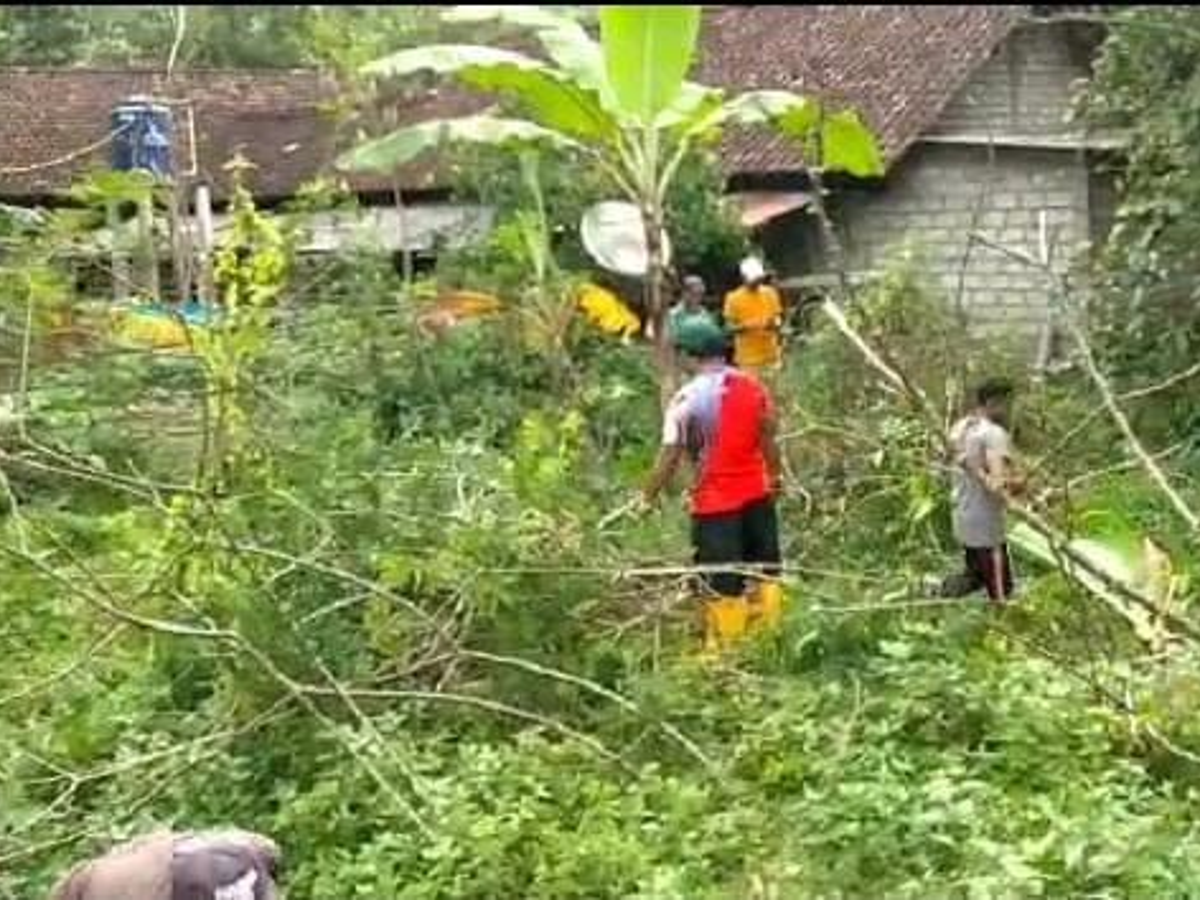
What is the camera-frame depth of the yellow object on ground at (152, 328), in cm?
796.9
